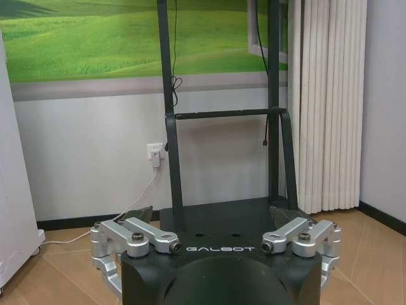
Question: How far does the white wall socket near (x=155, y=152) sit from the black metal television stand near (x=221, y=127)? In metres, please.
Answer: approximately 0.38 meters

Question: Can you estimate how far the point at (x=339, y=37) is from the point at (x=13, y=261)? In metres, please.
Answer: approximately 1.67 meters

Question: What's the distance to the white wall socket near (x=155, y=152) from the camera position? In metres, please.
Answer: approximately 1.29 meters

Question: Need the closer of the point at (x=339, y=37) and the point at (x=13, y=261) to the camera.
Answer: the point at (x=13, y=261)

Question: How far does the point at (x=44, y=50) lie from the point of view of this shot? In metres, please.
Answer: approximately 1.16 meters

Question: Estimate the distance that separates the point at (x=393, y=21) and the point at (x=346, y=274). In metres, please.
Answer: approximately 1.08 meters

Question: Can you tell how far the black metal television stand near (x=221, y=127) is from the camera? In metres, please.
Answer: approximately 1.34 meters

